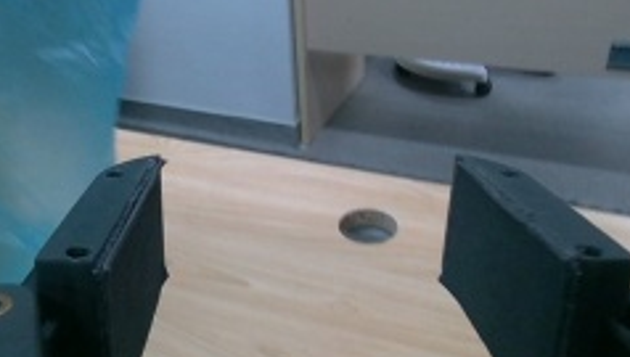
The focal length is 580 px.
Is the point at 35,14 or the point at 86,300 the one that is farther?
the point at 35,14

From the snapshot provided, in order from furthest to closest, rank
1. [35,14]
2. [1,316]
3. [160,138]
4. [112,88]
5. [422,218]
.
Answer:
1. [160,138]
2. [422,218]
3. [112,88]
4. [35,14]
5. [1,316]

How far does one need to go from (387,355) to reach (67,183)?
10.69 inches

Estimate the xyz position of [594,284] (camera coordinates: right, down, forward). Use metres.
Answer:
(0.034, 0.013, 0.074)

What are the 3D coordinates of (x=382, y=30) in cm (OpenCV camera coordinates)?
(17.8, -40.2, 157.0)

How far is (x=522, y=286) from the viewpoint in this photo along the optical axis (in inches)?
3.28

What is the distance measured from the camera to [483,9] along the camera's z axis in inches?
56.73

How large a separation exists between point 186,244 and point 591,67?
1.25m

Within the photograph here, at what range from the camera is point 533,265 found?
0.08 metres

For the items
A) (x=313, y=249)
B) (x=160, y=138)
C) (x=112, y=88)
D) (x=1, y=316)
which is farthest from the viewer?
(x=160, y=138)

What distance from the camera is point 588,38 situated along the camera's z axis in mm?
1390

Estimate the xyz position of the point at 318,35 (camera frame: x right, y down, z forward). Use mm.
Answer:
(7, -413, 1654)

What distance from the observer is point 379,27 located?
157.1 centimetres

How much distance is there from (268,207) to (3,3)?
15.66 inches

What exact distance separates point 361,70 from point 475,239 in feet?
7.13

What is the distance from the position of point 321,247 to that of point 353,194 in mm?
85

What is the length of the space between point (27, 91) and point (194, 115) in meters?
1.82

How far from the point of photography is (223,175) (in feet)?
1.90

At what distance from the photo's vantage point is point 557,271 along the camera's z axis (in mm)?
76

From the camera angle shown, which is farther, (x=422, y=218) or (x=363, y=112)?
(x=363, y=112)

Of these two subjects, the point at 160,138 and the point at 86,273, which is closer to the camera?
the point at 86,273

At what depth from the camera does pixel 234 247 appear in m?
0.48

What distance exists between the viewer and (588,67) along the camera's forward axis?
56.12 inches
